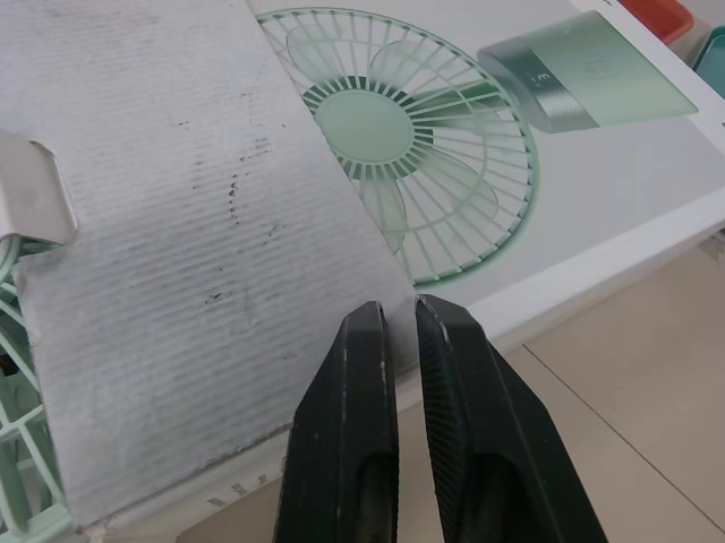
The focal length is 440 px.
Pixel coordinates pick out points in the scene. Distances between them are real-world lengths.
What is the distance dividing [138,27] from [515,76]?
0.414 ft

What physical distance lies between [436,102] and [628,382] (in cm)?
16.7

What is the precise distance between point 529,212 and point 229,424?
0.327ft

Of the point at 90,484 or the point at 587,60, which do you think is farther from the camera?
the point at 587,60

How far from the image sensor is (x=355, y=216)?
0.114 meters

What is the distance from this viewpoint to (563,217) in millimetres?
132

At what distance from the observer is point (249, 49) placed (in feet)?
0.437

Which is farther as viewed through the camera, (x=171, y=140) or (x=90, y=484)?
(x=171, y=140)

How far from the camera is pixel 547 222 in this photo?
130mm

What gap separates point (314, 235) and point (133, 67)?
0.235ft

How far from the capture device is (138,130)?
0.375ft

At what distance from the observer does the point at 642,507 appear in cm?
18.6

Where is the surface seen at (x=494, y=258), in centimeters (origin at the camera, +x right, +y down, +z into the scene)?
(3.6, -0.4, 12.1)

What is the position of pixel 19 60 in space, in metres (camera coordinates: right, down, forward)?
(-0.090, -0.057, 0.116)

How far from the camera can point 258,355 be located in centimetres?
9.5

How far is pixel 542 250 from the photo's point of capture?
12.5 centimetres

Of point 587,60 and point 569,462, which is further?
point 587,60

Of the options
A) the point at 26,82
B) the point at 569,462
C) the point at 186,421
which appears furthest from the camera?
the point at 26,82

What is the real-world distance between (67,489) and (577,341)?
0.697 feet

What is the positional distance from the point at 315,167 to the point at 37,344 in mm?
74

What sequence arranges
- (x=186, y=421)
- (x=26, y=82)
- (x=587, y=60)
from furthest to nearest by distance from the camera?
(x=587, y=60), (x=26, y=82), (x=186, y=421)

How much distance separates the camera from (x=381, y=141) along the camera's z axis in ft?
0.439

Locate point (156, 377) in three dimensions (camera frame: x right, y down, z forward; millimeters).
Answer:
(-42, 21, 90)
